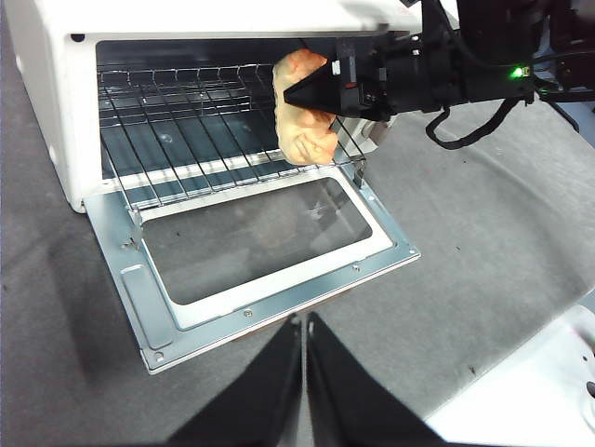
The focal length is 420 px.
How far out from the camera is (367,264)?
42.4 centimetres

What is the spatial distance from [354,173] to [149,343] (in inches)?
12.33

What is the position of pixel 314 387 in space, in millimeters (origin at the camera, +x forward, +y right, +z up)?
(92, 2, -36)

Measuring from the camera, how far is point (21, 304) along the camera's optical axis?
332mm

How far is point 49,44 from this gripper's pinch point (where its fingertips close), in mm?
231

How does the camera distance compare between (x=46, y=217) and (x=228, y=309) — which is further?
(x=46, y=217)

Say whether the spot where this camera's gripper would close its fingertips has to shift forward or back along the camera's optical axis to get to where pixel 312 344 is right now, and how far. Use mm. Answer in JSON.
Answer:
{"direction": "back", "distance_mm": 24}

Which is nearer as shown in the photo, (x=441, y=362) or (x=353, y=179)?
(x=441, y=362)

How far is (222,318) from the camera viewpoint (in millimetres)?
338

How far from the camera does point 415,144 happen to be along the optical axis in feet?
2.10

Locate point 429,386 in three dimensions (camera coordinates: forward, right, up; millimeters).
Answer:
(411, 121, -157)

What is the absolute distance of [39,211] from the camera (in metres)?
0.38

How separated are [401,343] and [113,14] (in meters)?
0.37

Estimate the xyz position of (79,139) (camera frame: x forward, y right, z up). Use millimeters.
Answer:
(303, -160, 60)

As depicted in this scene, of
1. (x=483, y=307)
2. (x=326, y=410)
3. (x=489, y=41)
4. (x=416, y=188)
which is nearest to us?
(x=326, y=410)

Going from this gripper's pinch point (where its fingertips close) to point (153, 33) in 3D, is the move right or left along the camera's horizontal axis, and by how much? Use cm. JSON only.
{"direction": "left", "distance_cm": 9.4}

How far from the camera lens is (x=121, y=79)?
1.466ft

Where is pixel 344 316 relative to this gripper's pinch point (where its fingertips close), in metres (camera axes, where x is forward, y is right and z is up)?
(0.302, 0.039, -0.063)

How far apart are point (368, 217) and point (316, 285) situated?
4.87 inches

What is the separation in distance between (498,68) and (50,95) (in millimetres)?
305

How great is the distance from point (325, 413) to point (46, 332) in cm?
32.3

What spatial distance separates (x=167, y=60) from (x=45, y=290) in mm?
266

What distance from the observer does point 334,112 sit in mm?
362

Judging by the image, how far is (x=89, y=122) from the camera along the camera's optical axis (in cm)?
29.5

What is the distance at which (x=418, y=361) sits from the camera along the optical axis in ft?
1.39

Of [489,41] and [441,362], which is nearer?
[489,41]

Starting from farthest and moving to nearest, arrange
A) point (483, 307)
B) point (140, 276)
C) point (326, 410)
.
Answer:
point (483, 307)
point (140, 276)
point (326, 410)
